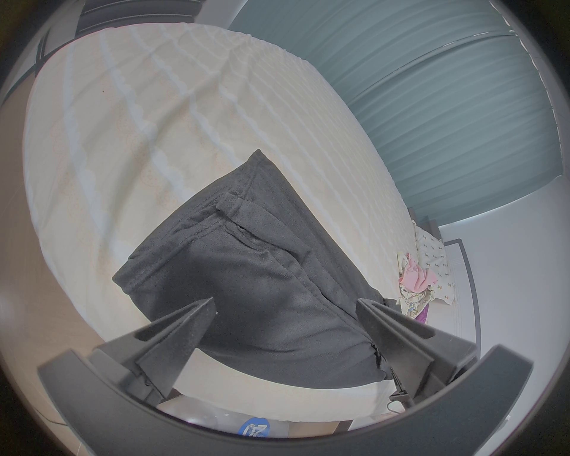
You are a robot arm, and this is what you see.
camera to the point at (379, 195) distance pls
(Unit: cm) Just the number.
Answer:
57.2
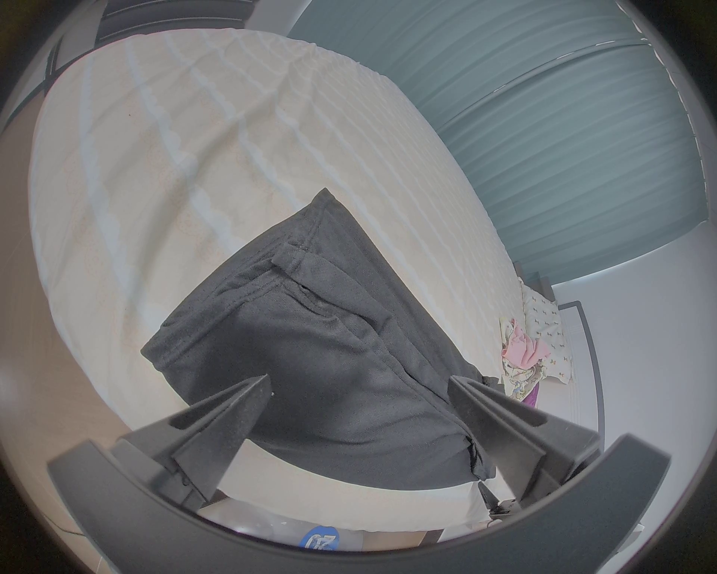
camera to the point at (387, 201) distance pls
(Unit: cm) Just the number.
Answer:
28.2
